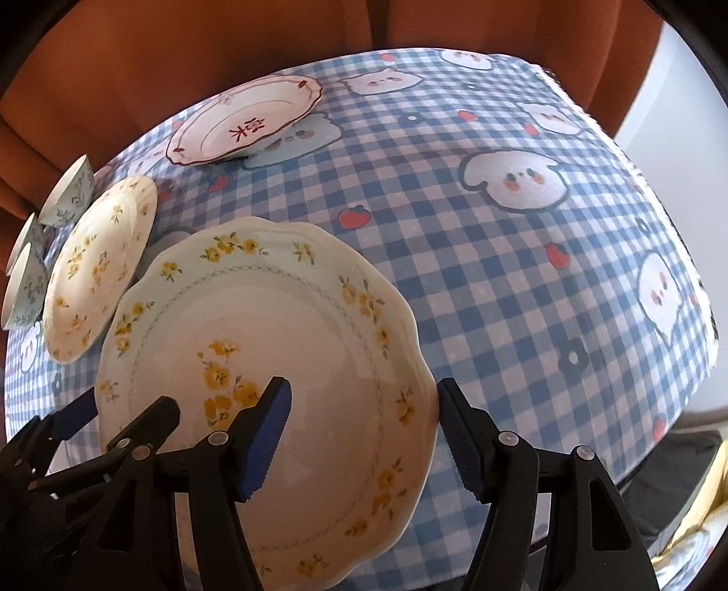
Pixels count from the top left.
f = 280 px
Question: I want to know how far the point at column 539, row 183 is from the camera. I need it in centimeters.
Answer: 19.8 centimeters

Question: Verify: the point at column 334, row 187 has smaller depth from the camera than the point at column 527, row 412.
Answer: No

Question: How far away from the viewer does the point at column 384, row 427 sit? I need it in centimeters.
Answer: 12.8 centimeters

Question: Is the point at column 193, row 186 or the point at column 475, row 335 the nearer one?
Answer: The point at column 475, row 335

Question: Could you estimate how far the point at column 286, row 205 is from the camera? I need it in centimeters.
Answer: 20.2 centimeters

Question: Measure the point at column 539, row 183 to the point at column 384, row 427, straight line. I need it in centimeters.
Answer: 24.0 centimeters

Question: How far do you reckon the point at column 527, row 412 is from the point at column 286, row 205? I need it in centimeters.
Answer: 22.3 centimeters

